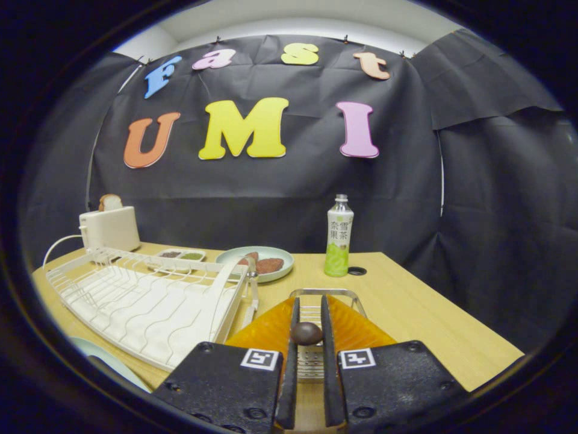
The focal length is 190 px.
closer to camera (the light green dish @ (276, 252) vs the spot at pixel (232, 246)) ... The light green dish @ (276, 252)
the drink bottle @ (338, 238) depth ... 42.1 centimetres
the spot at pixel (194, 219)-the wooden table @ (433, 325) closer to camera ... The wooden table @ (433, 325)
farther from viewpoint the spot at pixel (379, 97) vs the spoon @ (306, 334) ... The spot at pixel (379, 97)
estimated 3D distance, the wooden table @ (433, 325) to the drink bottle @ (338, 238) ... 29.3 centimetres
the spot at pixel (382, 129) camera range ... 67.5 centimetres
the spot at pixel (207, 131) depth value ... 65.8 centimetres
